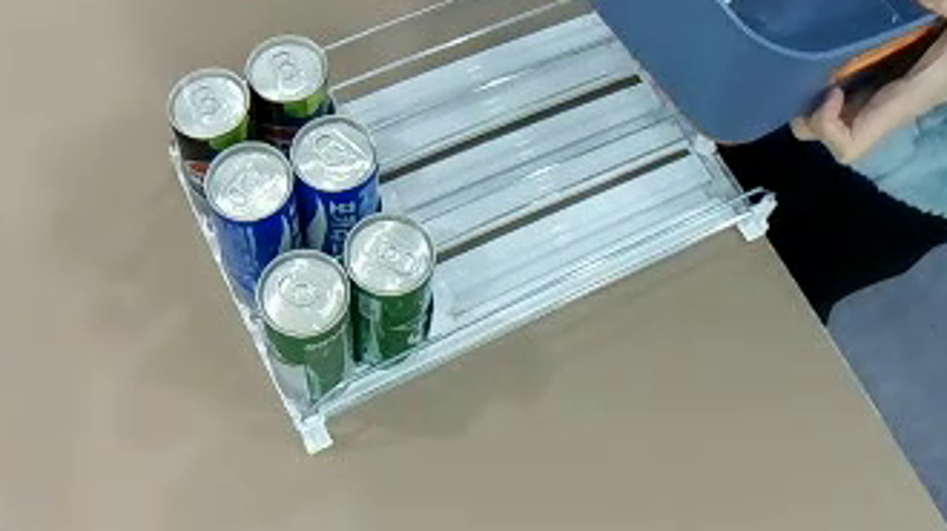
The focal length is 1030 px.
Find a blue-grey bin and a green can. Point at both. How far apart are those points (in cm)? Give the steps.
Blue-grey bin: pixel (750, 64), depth ≈ 48.0 cm
Green can: pixel (385, 251), depth ≈ 56.9 cm
Gap across the image ≈ 20.9 cm
Depth gap = 56.9 − 48.0 = 8.9 cm
Straight-line distance = √(gap across the image² + depth gap²) = √(20.9² + 8.9²) = 22.7 cm
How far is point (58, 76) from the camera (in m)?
0.717
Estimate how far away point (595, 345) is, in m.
0.722
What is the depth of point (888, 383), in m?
1.785
